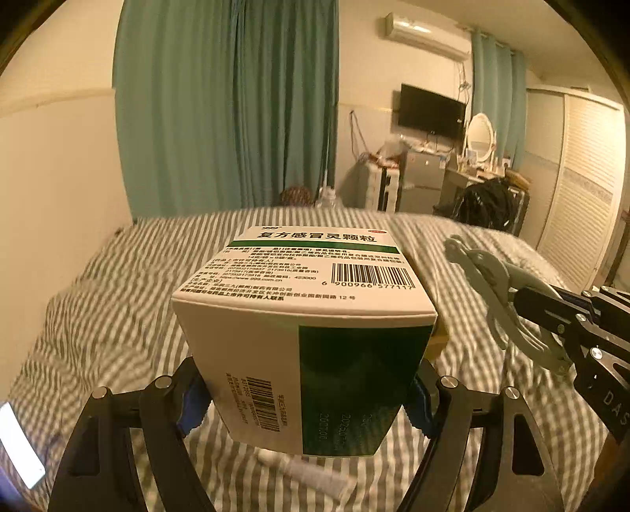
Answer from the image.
> Tell me the depth offset from the point at <348, 443> to the point at <116, 142>.
approx. 45.2 cm
> Distance of the point at <274, 289> from the lens?
approx. 6.2 cm
> the depth at the point at <133, 107>?
approx. 59.1 cm
